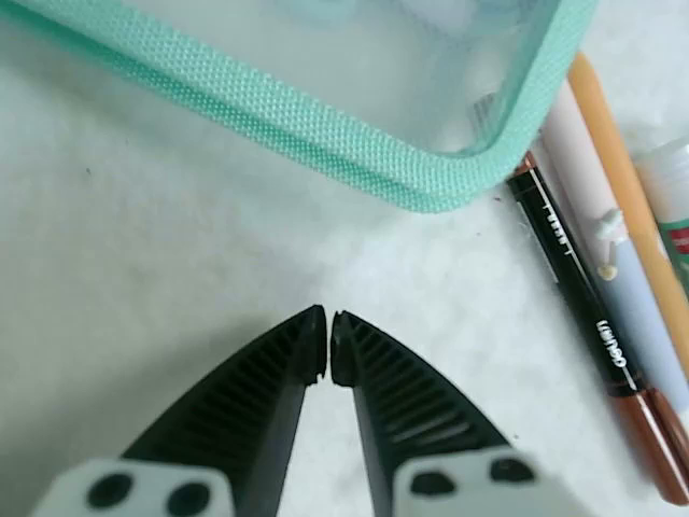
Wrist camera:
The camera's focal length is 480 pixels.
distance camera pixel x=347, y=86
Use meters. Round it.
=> 0.15 m
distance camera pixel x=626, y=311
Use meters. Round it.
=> 0.15 m
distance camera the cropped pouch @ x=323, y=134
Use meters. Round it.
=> 0.12 m
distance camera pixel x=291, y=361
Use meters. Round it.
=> 0.11 m
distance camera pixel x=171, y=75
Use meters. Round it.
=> 0.11 m
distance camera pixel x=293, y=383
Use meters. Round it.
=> 0.11 m
